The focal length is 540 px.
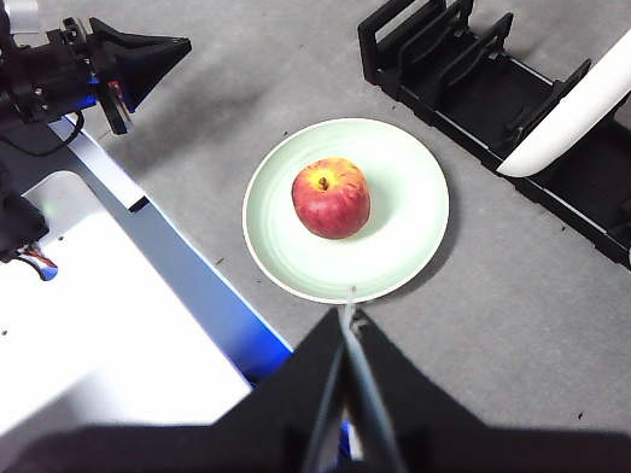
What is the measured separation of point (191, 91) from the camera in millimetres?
639

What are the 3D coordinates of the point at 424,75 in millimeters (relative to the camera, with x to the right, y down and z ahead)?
(118, -176, 583)

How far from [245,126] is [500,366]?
36.2 cm

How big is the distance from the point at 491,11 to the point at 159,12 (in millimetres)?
412

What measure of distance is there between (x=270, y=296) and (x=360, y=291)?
86 millimetres

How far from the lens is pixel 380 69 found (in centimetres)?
58.1

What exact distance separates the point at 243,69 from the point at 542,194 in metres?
0.366

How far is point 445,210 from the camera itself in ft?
1.648

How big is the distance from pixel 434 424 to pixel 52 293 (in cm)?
55.4

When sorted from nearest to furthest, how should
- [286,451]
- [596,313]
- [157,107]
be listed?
[286,451]
[596,313]
[157,107]

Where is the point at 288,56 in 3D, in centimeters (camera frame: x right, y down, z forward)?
(-3.1, -21.3, 63.8)

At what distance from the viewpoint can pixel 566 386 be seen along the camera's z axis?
0.443m

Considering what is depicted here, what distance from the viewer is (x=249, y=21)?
670mm

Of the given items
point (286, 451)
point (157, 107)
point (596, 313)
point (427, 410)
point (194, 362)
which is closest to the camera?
point (286, 451)

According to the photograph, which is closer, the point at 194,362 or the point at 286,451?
the point at 286,451

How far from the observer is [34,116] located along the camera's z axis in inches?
17.91

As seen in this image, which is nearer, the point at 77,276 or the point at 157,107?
the point at 77,276

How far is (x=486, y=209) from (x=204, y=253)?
281 millimetres

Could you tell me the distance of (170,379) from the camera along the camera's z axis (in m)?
0.505

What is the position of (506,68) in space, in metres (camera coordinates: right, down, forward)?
(0.203, -0.180, 0.566)

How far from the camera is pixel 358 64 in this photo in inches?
24.26

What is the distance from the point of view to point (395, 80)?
1.849 ft

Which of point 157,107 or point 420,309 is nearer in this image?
point 420,309
